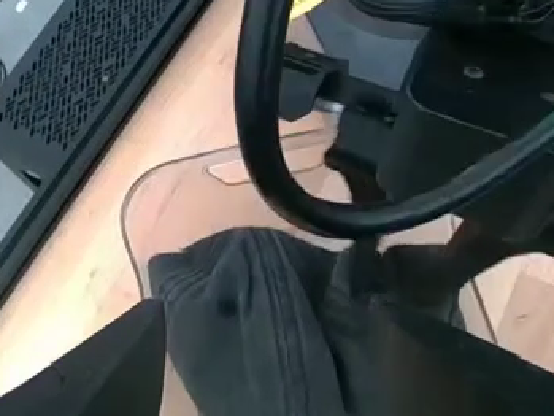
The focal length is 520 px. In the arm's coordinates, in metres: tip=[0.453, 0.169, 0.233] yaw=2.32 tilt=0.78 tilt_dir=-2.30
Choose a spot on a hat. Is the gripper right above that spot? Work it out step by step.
Hat: at (256, 348)
Spot straight below the gripper: (264, 394)
Error right in the picture ≈ -0.003 m
Error up in the picture ≈ 0.020 m
Picture right, in the arm's axes = (cos(yaw), sin(yaw)) = (cos(2.32), sin(2.32)) = (-0.681, 0.732)
Picture up, in the arm's axes = (-sin(yaw), cos(yaw)) = (-0.732, -0.681)
Move = error right · picture right + error up · picture up = -0.003 · (-0.681, 0.732) + 0.020 · (-0.732, -0.681) = (-0.013, -0.016) m
New position = tip + move = (0.453, 0.169) + (-0.013, -0.016) = (0.440, 0.153) m
Length of the move = √((-0.013)² + (-0.016)²) = 0.021 m
Lined up (within 0.02 m)? 0.021 ≥ 0.02, so no
